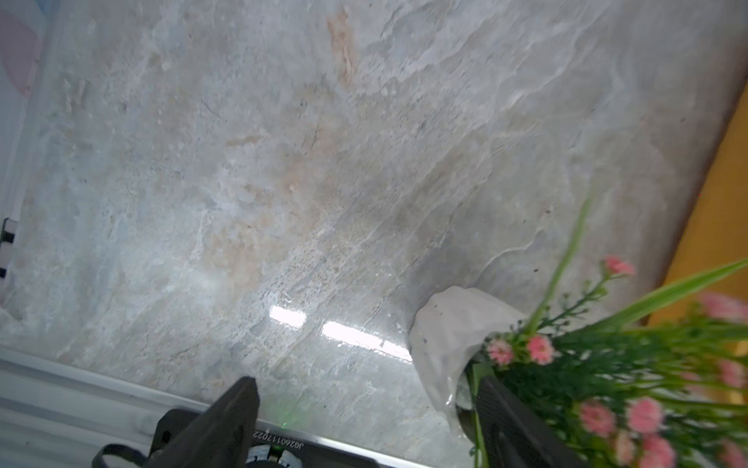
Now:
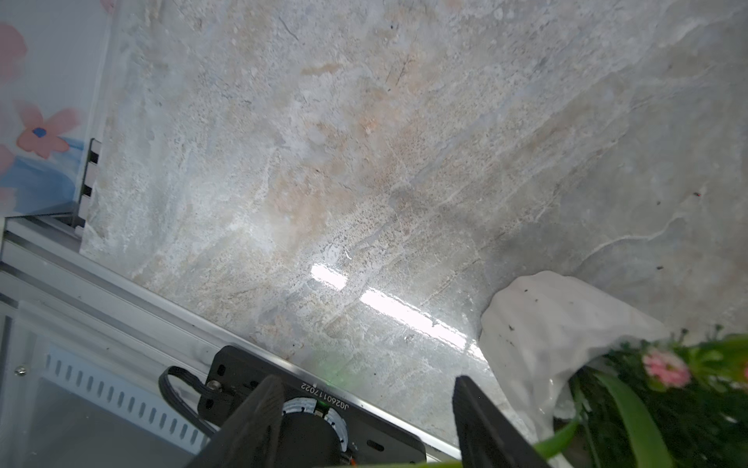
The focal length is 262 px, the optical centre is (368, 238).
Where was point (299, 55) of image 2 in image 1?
[222, 130]
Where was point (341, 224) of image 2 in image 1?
[277, 271]
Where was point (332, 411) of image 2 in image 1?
[286, 453]
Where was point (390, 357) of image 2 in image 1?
[336, 387]
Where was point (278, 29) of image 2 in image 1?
[201, 110]
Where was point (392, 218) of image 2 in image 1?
[322, 259]
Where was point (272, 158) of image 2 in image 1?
[204, 220]
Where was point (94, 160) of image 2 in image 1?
[8, 240]
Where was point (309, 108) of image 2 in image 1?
[236, 173]
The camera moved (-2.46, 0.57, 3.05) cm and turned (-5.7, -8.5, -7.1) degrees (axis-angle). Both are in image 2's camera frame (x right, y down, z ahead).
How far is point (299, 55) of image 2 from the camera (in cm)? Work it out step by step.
Same point in image 1: (222, 130)
Lens distortion: small, but non-square pixels can throw off triangulation
Depth ≈ 18.3 cm
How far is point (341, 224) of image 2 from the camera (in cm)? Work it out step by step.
Same point in image 1: (277, 271)
Lens distortion: small
Corrected for the turn = (277, 271) rotated by (5.7, 8.5, 7.1) degrees = (317, 235)
Disparity in x = 317 − 341 = -24 px
Pixels from centre = 317 − 368 = -51 px
Depth = (focal length × move right − pixels from centre × move ahead) ÷ disparity = (262 × (-2.46) − (-51) × 3.05) ÷ (-24) = (-644.52 − (-155.55)) ÷ (-24) = -488.97 ÷ (-24) = 20.4 cm
